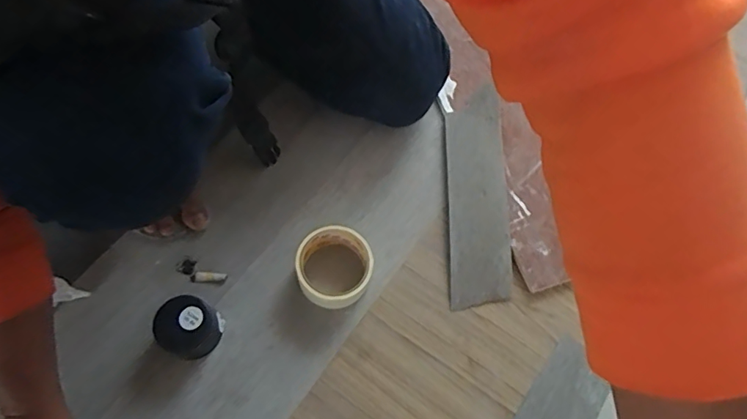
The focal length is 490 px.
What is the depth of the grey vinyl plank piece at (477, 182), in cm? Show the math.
Opposite edges: (474, 92), (484, 303)
Physical size: about 29.8 cm
Apparent size = sqrt((484 - 474)^2 + (303 - 92)^2) = 211 px
Distance from the camera = focal length * physical size / apparent size = 490 * 29.8 / 211 = 69.2 cm
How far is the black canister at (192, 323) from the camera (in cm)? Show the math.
Opposite edges: (152, 327), (223, 327)
Physical size: about 8.2 cm
Apparent size = 223 - 152 = 71 px
Distance from the camera = focal length * physical size / apparent size = 490 * 8.2 / 71 = 56.6 cm
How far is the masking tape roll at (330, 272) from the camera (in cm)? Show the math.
Opposite edges: (334, 225), (334, 309)
Physical size: about 10.4 cm
Apparent size = 309 - 225 = 84 px
Distance from the camera = focal length * physical size / apparent size = 490 * 10.4 / 84 = 60.7 cm
